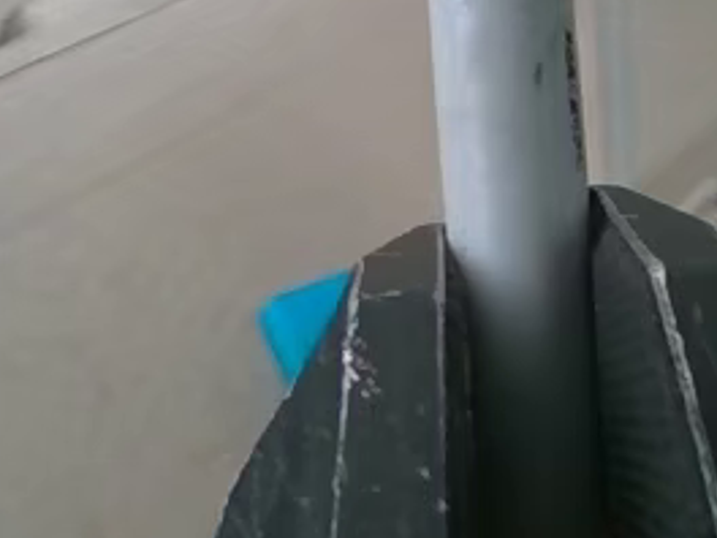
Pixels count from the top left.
Q: Compute the depth of the spot at pixel (449, 139) in camera coordinates. In inches, please. Return JSON.
A: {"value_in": 3.7}
Q: distance camera the spot at pixel (650, 479)
In inches, please. Return JSON.
A: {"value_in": 2.7}
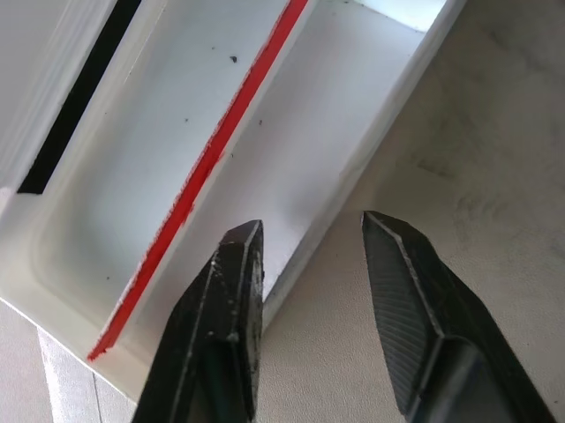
Q: Compute the depth of the spot at pixel (541, 231) in camera coordinates. In inches, please. Return JSON.
A: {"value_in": 3.8}
Q: distance camera the spot at pixel (93, 129)
In inches, please. Return JSON.
A: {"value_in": 4.9}
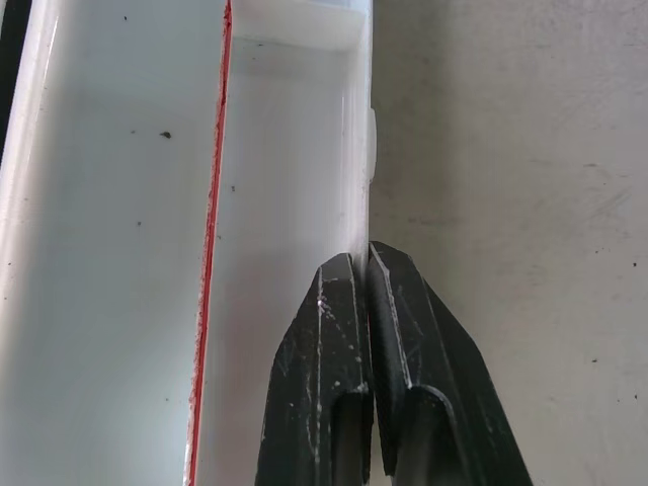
Q: Compute the depth of the spot at pixel (111, 310) in camera coordinates. In inches, please. Return JSON.
A: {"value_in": 4.0}
Q: distance camera the spot at pixel (334, 365)
In inches, please. Return JSON.
A: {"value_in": 2.4}
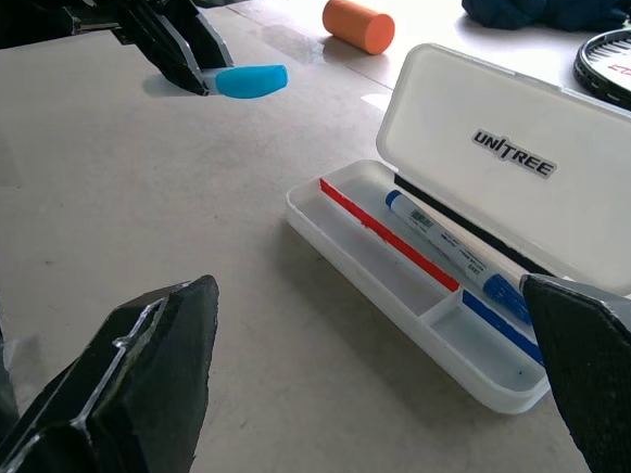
Q: Compute the depth of the spot at pixel (597, 174) in camera coordinates. In inches, please. Return JSON.
A: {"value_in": 8.9}
Q: distance camera the spot at pixel (279, 368)
In inches, please. Return JSON.
A: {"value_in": 8.5}
